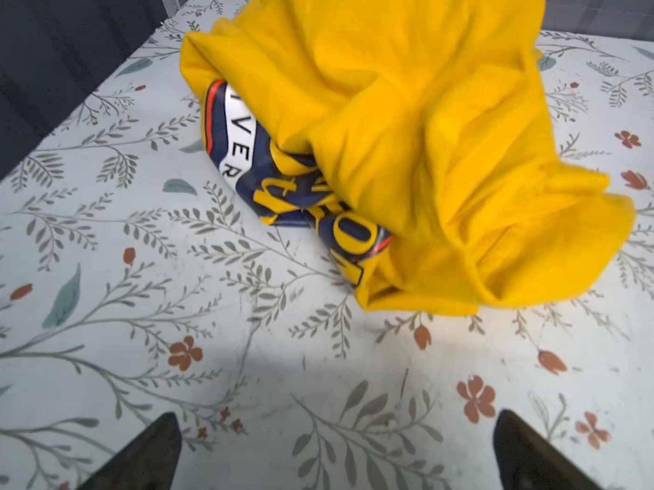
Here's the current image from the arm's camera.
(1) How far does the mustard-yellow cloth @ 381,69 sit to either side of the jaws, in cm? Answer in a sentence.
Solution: The horizontal offset in the image from the tool tip to the mustard-yellow cloth is 2.3 cm right.
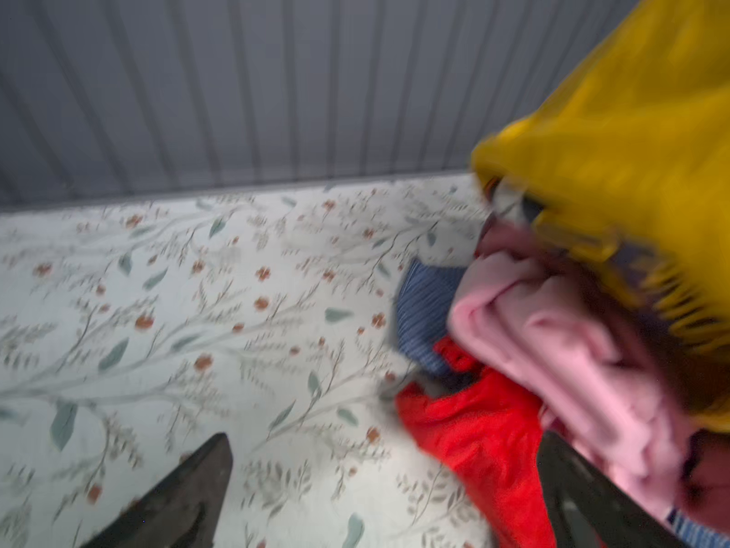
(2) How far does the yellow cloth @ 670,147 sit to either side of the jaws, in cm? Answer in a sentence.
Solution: The horizontal offset in the image from the tool tip to the yellow cloth @ 670,147 is 10.2 cm right.
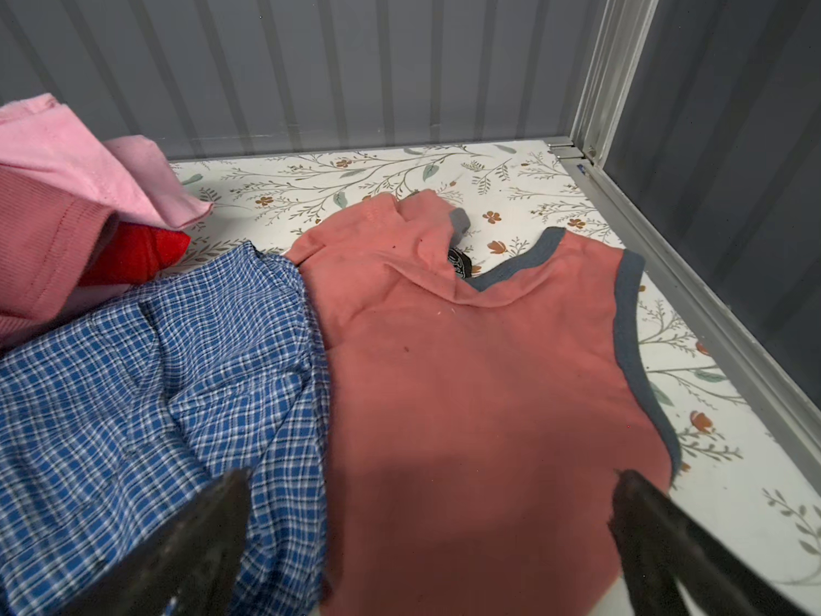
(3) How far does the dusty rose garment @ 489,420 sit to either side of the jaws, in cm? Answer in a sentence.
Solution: The horizontal offset in the image from the tool tip to the dusty rose garment @ 489,420 is 2.9 cm right.
